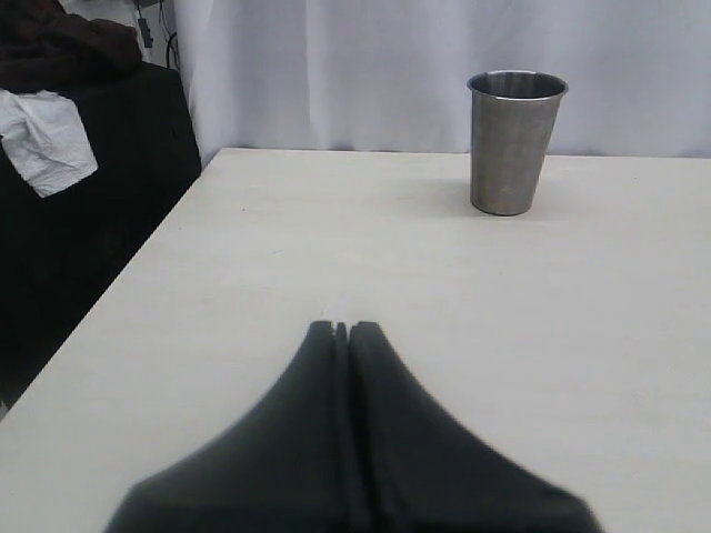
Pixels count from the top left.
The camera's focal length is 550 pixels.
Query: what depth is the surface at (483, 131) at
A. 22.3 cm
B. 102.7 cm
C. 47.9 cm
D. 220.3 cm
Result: C
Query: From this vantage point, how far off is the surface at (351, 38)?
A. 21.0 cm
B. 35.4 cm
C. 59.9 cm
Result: C
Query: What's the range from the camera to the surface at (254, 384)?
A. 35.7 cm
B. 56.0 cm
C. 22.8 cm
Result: A
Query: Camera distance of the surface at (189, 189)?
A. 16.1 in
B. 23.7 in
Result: B
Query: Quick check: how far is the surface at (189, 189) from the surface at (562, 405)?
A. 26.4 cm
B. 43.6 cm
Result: B
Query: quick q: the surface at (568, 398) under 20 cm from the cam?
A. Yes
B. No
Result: B
